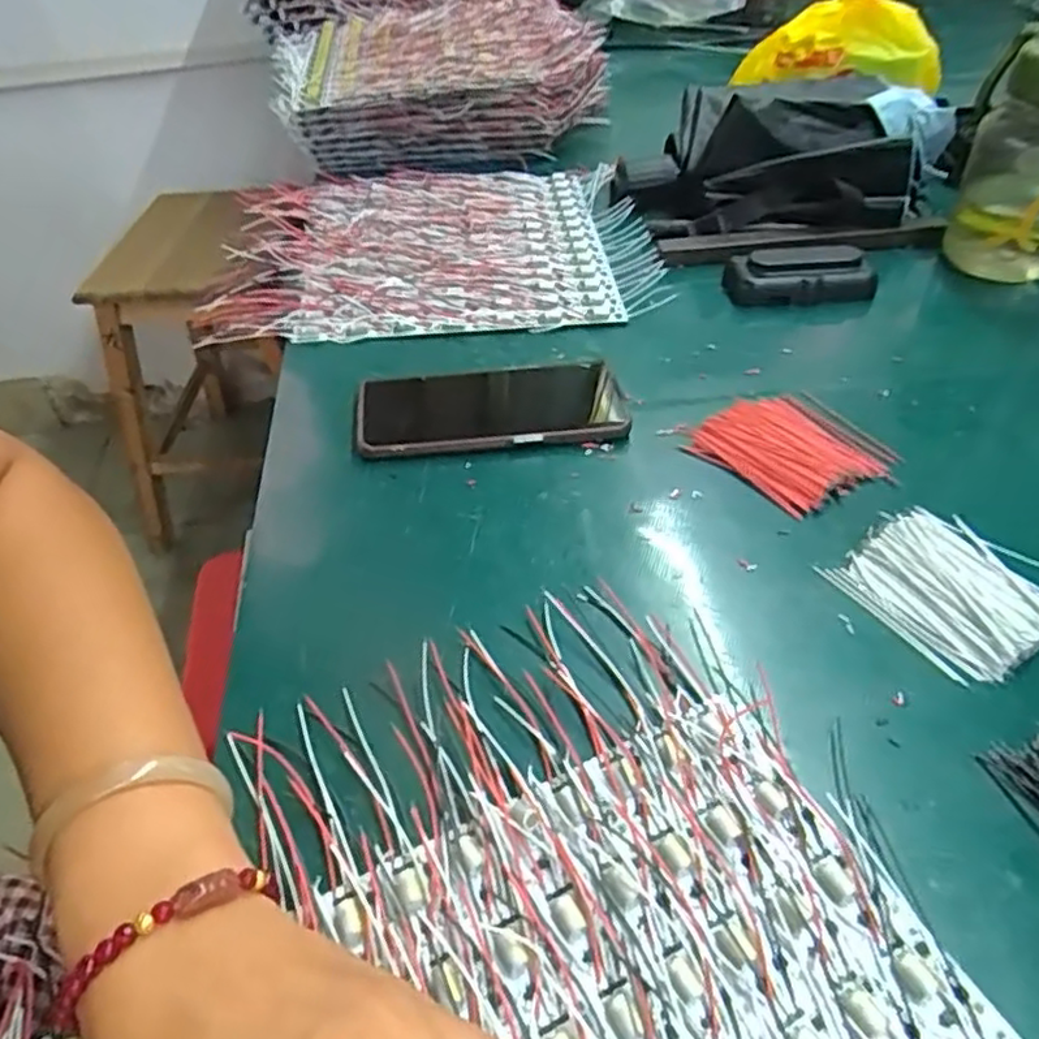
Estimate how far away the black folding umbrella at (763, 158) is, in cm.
64.5
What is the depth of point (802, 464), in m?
0.451
